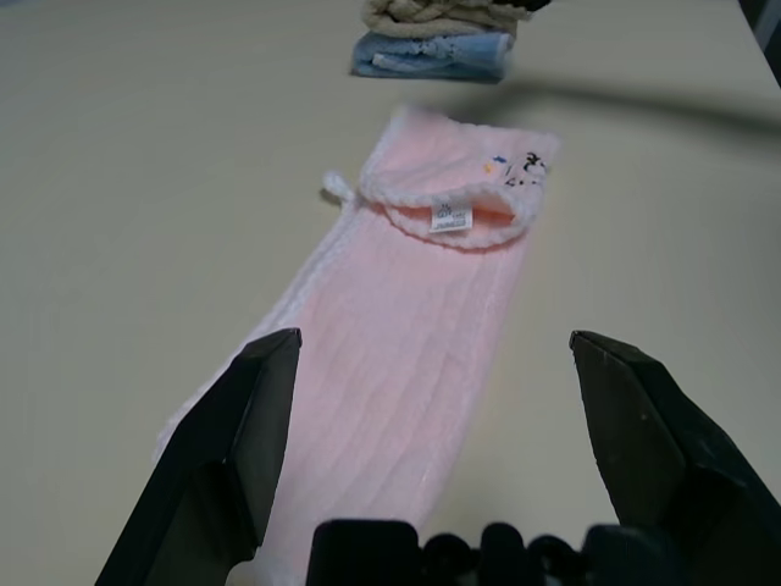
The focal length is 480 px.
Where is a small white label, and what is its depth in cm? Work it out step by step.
Pixel: (448, 216)
Edge pixels: (432, 218), (471, 214)
Apparent size = sqrt((471 - 432)^2 + (218 - 214)^2) = 39 px
Actual size: about 2.4 cm
Distance = focal length * actual size / apparent size = 480 * 2.4 / 39 = 29.5 cm
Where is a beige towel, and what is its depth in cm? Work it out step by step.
Pixel: (408, 18)
Edge pixels: (363, 18), (527, 18)
Apparent size = 527 - 363 = 164 px
Actual size: about 16.6 cm
Distance = focal length * actual size / apparent size = 480 * 16.6 / 164 = 48.6 cm
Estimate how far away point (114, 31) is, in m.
0.707
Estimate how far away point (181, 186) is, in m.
0.387
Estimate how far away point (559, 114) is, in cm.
44.9
